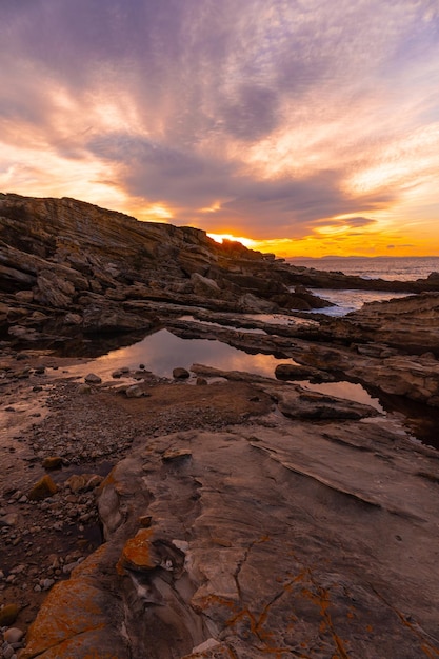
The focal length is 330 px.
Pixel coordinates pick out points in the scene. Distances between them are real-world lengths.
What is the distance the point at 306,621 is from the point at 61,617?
13.0 feet

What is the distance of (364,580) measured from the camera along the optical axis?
550 centimetres

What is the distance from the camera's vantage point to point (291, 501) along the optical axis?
805 cm

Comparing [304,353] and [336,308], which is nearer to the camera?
[304,353]

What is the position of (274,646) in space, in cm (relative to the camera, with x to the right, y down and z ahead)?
(68, 396, 411)

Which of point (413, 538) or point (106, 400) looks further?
point (106, 400)

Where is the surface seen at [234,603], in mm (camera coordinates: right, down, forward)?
(211, 3929, 4711)

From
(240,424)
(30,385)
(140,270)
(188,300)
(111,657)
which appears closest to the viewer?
(111,657)

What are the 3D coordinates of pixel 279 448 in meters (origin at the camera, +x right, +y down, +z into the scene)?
(2.07, 4.12, 11.35)

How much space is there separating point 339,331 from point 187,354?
14.9 metres

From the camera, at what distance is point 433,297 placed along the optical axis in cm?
2942

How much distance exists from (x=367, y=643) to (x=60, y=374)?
72.4 feet

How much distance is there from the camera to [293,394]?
19172 millimetres

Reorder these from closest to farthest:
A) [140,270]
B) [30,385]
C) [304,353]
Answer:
[30,385] < [304,353] < [140,270]

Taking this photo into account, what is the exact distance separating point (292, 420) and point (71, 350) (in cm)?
2109

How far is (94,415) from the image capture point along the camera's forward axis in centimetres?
1578

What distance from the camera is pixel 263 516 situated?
7281 mm

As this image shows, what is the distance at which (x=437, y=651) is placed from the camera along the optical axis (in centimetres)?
427

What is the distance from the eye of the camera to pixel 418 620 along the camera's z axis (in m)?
4.81

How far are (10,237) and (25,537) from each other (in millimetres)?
61626

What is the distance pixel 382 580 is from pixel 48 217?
79.2 metres

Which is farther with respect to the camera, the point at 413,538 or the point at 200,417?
the point at 200,417

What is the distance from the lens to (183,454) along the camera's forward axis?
1028cm
